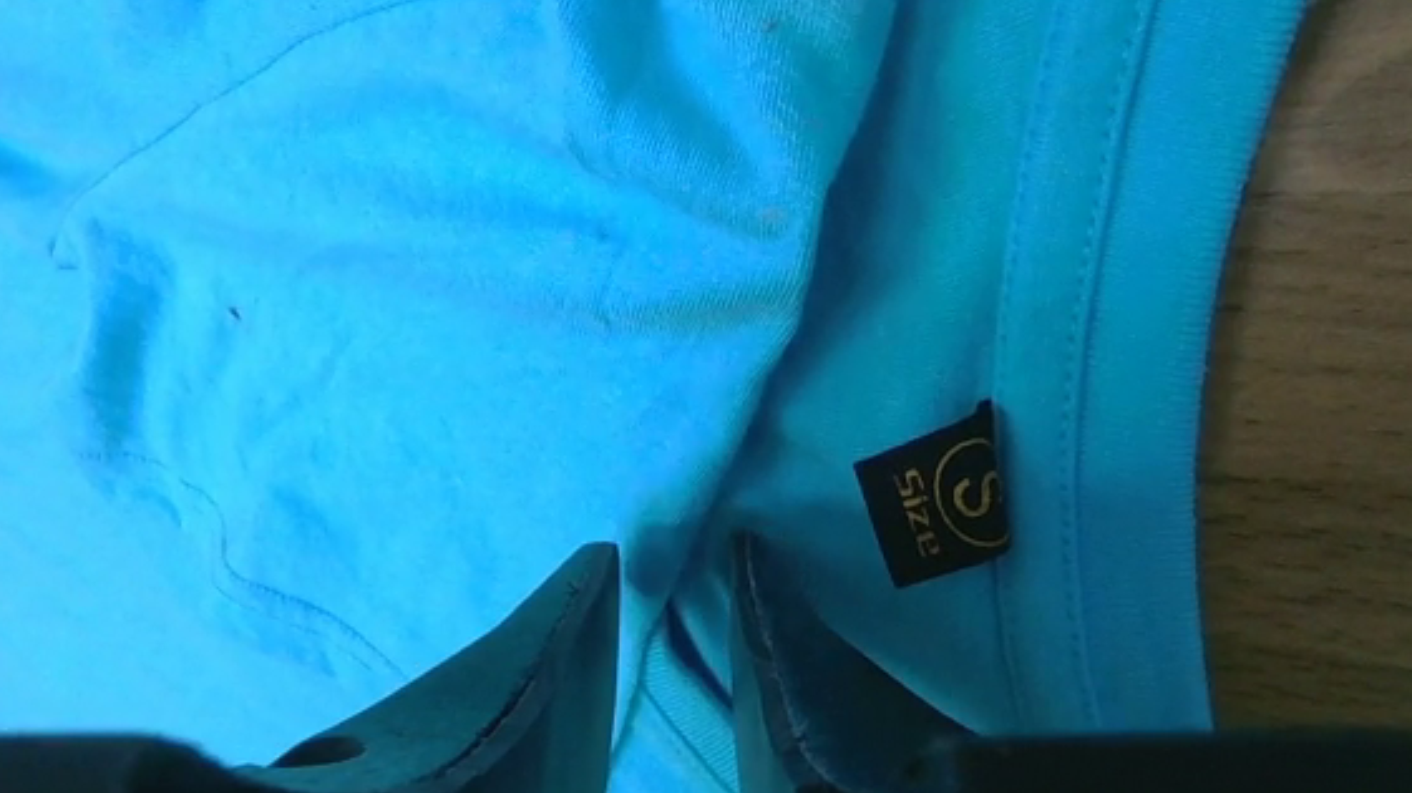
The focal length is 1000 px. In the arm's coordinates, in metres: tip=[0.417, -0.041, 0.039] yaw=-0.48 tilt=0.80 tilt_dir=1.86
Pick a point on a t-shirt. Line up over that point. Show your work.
T-shirt: pixel (414, 210)
Going straight down, the gripper lands at: (688, 551)
Error right in the picture ≈ -0.045 m
Error up in the picture ≈ 0.050 m
Picture right, in the arm's axes = (cos(yaw), sin(yaw)) = (cos(-0.48), sin(-0.48)) = (0.887, -0.462)
Picture up, in the arm's axes = (-sin(yaw), cos(yaw)) = (0.462, 0.887)
Move = error right × picture right + error up × picture up = -0.045 × (0.887, -0.462) + 0.050 × (0.462, 0.887) = (-0.017, 0.065) m
New position = tip + move = (0.417, -0.041) + (-0.017, 0.065) = (0.400, 0.024) m
Distance to move = √((-0.017)² + 0.065²) = 0.067 m
Lined up before the move (within 0.02 m)? 0.067 ≥ 0.02, so no
